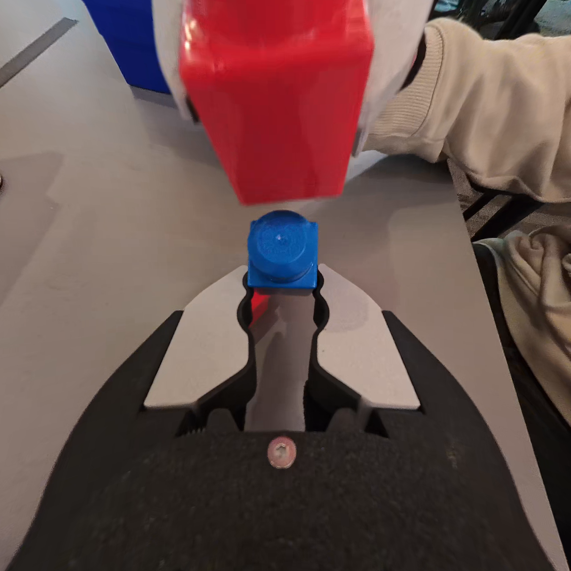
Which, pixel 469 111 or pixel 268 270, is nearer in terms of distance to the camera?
pixel 268 270

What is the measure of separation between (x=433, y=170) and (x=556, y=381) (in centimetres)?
32.7

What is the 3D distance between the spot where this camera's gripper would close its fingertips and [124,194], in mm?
211

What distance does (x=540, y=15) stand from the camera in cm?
268.7

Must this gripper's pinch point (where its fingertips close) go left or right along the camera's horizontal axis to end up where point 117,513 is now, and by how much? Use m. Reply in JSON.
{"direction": "left", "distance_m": 0.028}

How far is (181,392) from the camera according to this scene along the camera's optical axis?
0.064 meters

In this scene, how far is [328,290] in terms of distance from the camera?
10.5cm

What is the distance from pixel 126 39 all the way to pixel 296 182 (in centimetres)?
38.1

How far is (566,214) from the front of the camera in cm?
120.1

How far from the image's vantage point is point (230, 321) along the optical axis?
0.287 feet

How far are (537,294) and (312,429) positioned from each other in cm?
41.3

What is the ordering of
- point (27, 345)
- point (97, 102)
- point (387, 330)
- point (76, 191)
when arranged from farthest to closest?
point (97, 102), point (76, 191), point (27, 345), point (387, 330)

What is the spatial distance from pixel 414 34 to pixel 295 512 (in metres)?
0.102

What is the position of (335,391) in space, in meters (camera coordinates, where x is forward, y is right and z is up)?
(0.067, 0.014, -0.030)

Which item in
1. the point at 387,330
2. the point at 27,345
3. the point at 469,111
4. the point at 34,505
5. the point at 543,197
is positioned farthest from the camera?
the point at 543,197

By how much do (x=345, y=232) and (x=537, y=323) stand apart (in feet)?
1.106

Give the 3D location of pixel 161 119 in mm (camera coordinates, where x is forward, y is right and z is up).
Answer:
(302, -156, 210)

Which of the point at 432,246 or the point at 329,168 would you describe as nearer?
the point at 329,168

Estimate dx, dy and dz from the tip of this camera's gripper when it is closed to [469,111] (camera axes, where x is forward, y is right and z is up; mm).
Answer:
(69, 164, 144)

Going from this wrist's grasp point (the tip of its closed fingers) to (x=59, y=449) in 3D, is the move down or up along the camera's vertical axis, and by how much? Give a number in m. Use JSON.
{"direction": "down", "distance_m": 0.114}

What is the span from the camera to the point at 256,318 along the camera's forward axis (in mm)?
199

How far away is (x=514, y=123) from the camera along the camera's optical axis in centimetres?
22.0

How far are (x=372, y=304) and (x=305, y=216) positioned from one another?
7.02 inches

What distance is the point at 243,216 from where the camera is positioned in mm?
247

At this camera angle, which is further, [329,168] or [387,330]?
[387,330]

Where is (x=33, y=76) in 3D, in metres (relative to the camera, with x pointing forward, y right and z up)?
(0.314, -0.330, 0.273)

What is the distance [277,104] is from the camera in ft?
0.144
